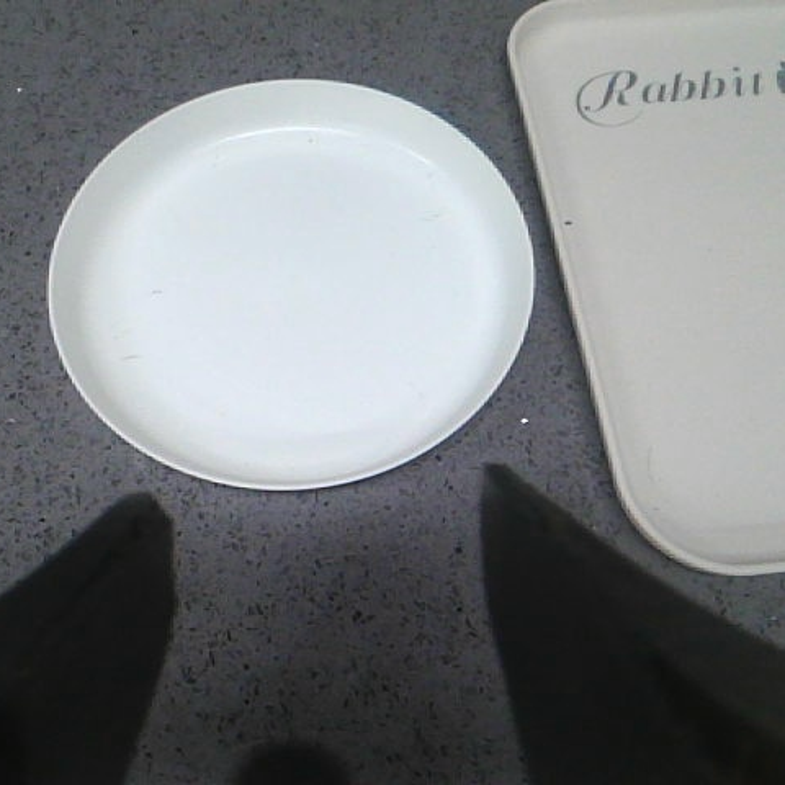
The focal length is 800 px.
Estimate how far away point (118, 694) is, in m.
0.10
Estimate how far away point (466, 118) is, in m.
0.36
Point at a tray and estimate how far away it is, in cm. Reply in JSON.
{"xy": [713, 295], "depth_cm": 31.5}
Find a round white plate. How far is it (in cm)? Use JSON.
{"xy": [290, 277], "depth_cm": 32.8}
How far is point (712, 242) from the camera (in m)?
0.33
